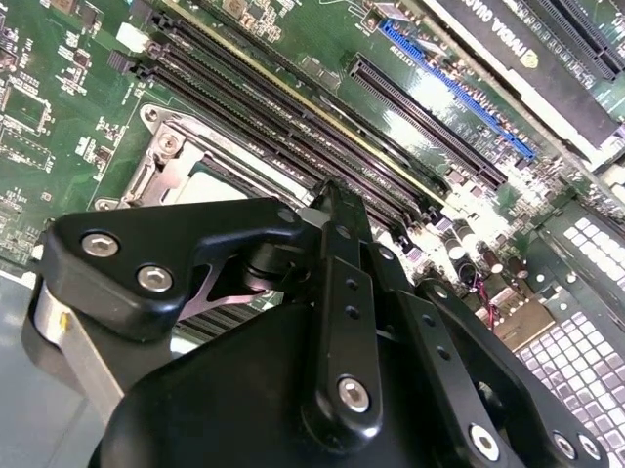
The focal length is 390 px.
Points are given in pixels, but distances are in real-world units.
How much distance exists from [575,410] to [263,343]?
167 millimetres

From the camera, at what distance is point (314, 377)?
0.216 ft

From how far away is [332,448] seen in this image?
6.1cm

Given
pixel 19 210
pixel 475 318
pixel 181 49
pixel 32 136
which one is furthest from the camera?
pixel 19 210

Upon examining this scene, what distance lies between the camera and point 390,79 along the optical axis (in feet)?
0.521

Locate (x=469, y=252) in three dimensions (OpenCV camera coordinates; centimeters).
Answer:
(8.7, 1.2, 21.3)

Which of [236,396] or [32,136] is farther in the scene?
[32,136]

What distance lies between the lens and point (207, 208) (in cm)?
10.3

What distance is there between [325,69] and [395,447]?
14.2cm

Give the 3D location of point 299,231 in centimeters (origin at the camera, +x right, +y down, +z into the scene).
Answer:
(-0.4, 0.0, 11.6)

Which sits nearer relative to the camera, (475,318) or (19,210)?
(475,318)

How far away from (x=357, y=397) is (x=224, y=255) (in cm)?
5.2

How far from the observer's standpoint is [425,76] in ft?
0.536

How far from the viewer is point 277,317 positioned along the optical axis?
0.275 ft

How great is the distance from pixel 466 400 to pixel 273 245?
0.062 m

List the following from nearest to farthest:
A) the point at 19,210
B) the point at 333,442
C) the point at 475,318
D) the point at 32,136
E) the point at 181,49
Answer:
the point at 333,442 → the point at 475,318 → the point at 181,49 → the point at 32,136 → the point at 19,210

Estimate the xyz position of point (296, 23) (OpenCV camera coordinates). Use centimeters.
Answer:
(-0.6, -8.2, 15.2)

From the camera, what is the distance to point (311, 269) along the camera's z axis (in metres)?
0.112

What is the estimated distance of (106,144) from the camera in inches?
6.95

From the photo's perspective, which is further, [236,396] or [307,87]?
[307,87]

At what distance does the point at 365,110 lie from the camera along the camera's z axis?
17.1cm

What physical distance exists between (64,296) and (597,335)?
208mm
